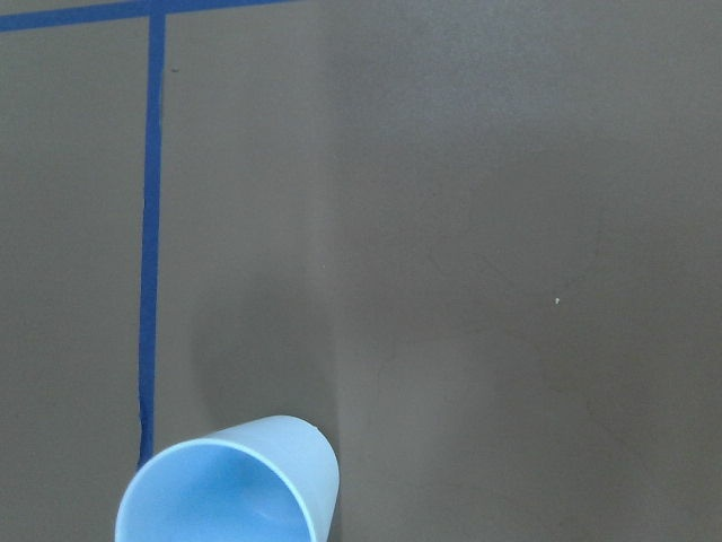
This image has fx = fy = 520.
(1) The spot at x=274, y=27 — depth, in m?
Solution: Maybe 0.281 metres.
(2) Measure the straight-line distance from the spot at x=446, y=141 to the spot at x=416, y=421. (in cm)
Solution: 14.1 centimetres
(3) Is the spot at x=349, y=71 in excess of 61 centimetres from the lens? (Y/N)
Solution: N
